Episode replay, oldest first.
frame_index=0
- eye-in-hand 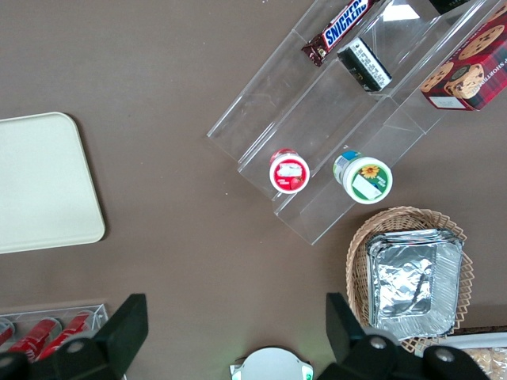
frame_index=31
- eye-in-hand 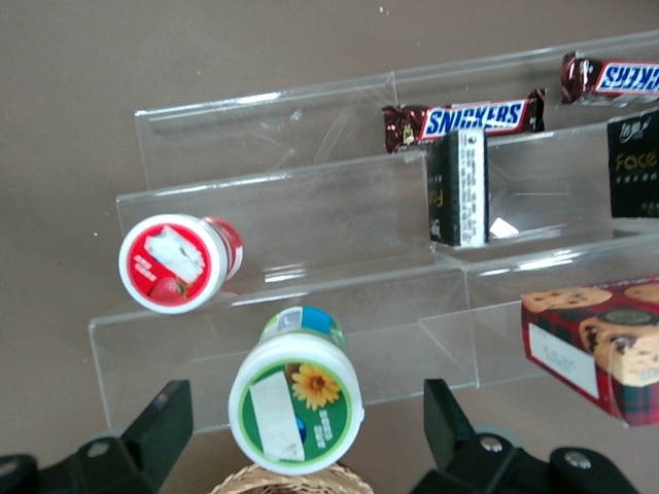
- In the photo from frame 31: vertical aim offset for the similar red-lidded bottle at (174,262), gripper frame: 37 millimetres up.
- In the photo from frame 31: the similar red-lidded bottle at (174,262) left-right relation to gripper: Left.
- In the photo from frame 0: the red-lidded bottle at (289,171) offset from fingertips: 52 millimetres right, 45 millimetres up and 269 millimetres forward.
